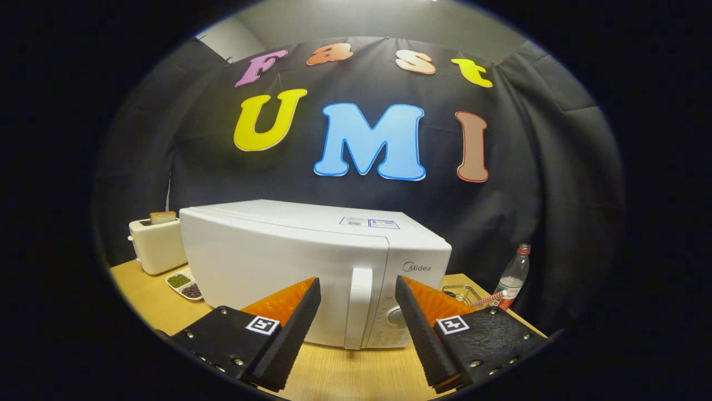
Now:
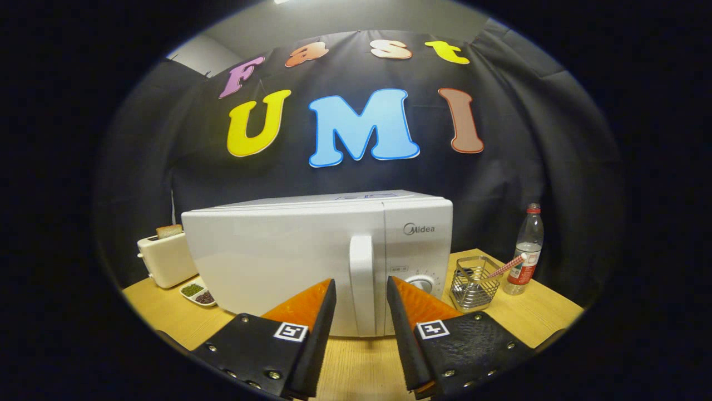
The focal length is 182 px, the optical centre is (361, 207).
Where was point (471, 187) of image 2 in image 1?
[468, 215]
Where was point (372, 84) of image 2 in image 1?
[391, 97]
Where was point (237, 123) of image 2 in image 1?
[247, 115]
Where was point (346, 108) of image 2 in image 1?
[359, 119]
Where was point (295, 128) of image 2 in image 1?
[305, 131]
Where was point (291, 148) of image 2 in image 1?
[297, 151]
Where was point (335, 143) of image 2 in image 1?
[343, 153]
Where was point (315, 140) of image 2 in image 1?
[323, 147]
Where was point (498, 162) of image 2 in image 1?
[499, 194]
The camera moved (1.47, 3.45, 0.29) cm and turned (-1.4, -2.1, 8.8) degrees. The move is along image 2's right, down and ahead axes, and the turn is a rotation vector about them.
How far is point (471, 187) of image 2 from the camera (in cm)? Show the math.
In image 1: (468, 215)
Lens distortion: too large to triangulate
Estimated depth ≈ 51.4 cm
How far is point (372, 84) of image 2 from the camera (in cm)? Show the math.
In image 1: (391, 97)
Lens distortion: too large to triangulate
Estimated depth ≈ 49.5 cm
